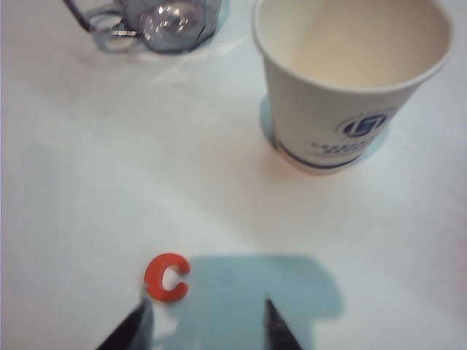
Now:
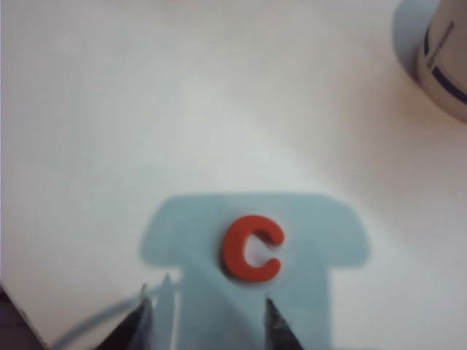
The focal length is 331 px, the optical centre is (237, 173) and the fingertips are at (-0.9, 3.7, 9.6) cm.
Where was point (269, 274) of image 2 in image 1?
[178, 294]
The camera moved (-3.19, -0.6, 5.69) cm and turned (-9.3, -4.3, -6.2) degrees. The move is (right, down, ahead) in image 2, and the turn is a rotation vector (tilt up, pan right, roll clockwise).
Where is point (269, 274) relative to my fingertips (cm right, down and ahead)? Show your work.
In image 1: (178, 294)
Lens distortion: small
With the camera's turn undone = (178, 294) rotated by (9.3, 4.3, 6.2) degrees = (196, 230)
Shift in x = 196 - 269 = -73 px
Pixels from centre = 196 - 237 = -41 px
Depth = (focal length * move right - pixels from centre * move ahead) / shift = (331 * (-3.19) - (-41) * 5.69) / (-73) = (-1055.89 - (-233.29)) / (-73) = -822.6 / (-73) = 11.3 cm
Right of the camera = (x - centre x) * depth / focal length = (269 - 237) * 11.3 / 331 = 1.1 cm
Down from the camera = (y - centre y) * depth / focal length = (274 - 173) * 11.3 / 331 = 3.4 cm
From the fingertips = (right, down, depth) - fingertips = (1.1, 3.4, 11.3) - (-0.9, 3.7, 9.6) = (2.0, -0.3, 1.7) cm
If I closed now, would that point be between the fingertips? no
